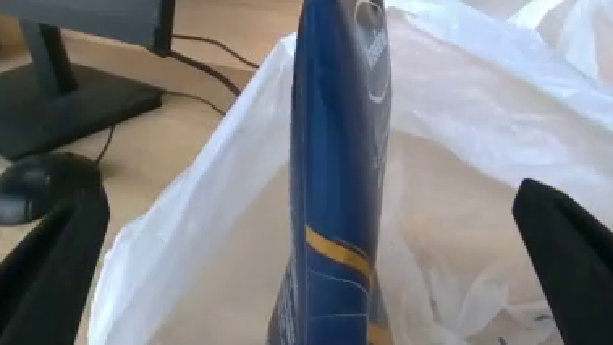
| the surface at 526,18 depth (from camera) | 274 mm. |
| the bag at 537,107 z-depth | 230 mm. |
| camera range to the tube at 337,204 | 157 mm. |
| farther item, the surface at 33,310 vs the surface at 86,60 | The surface at 86,60. |
